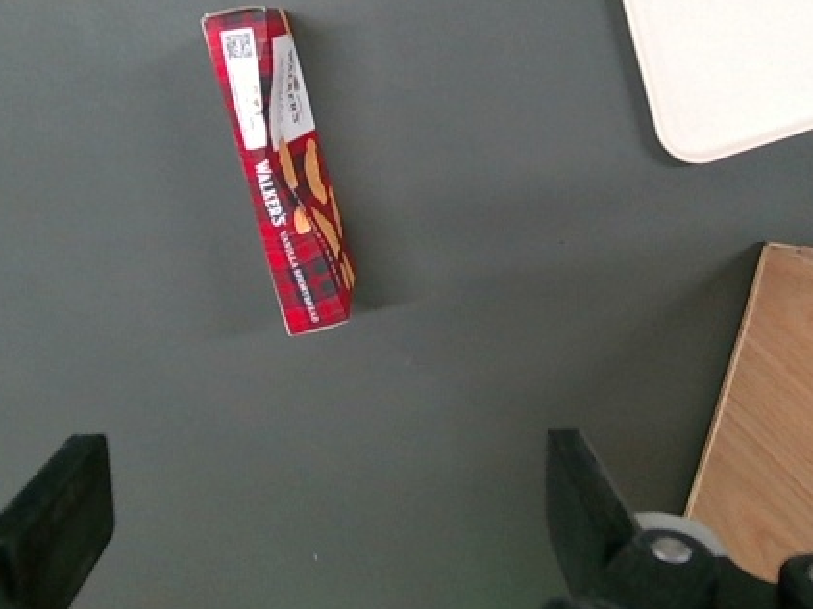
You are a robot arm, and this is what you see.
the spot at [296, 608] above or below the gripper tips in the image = below
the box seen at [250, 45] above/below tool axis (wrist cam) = 9.6 centimetres up
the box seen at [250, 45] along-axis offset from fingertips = 30.9 centimetres
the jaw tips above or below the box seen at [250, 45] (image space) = below
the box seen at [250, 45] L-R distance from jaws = 6.3 centimetres to the left
